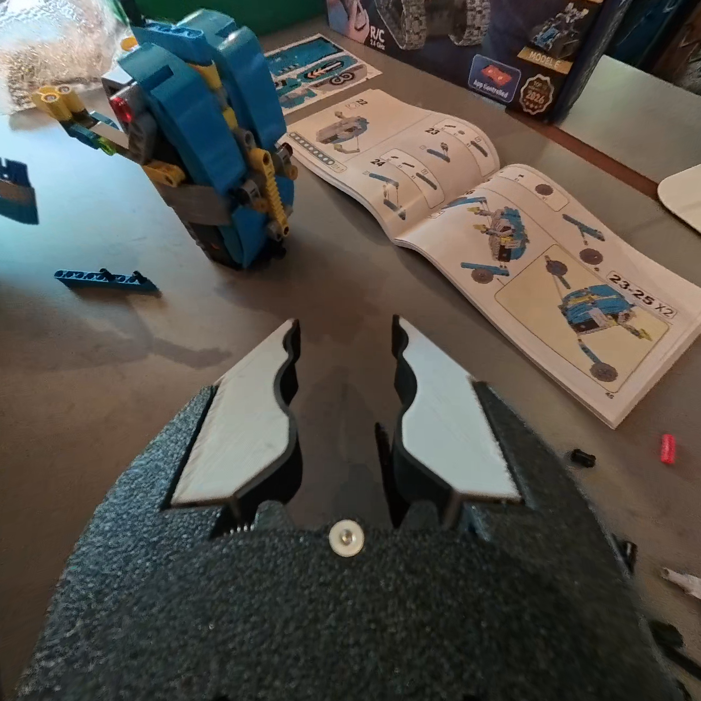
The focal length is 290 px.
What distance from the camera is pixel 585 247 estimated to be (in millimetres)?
216

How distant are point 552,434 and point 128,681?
0.192 metres

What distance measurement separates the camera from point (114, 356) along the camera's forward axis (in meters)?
0.194

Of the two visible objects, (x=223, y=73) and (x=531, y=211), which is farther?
(x=531, y=211)

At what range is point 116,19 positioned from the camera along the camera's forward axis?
1.062ft

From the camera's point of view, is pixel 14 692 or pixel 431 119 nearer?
pixel 14 692

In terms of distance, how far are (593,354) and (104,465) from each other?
29.7 centimetres

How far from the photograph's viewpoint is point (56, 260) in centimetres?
22.9

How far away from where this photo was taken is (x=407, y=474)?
0.072m

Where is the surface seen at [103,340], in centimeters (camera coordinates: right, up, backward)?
(-16.7, 0.7, -19.9)

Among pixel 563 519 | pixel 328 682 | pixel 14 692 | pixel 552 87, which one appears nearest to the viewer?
pixel 328 682

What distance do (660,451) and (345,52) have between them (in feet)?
1.642

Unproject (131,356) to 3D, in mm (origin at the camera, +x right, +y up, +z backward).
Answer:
(-143, -4, -193)

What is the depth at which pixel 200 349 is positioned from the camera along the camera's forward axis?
19.5cm

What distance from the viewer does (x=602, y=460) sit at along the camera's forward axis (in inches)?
6.29

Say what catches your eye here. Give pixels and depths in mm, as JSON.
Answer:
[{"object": "printed box", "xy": [454, 44], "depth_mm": 299}, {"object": "black pin", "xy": [582, 456], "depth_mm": 156}, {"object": "sticker sheet", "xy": [315, 75], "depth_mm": 340}, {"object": "open instruction booklet", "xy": [454, 229], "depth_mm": 215}]

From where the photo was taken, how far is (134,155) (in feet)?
0.483

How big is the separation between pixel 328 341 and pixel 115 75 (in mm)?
157
